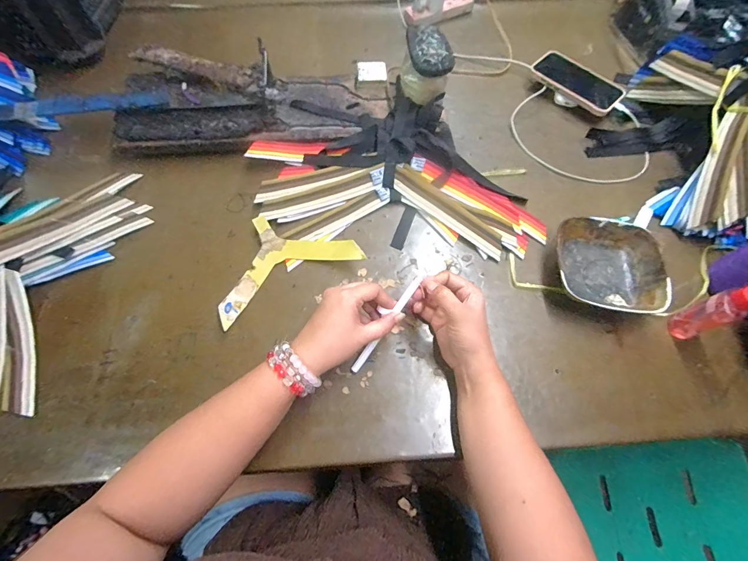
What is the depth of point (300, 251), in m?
0.440
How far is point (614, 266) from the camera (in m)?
0.422
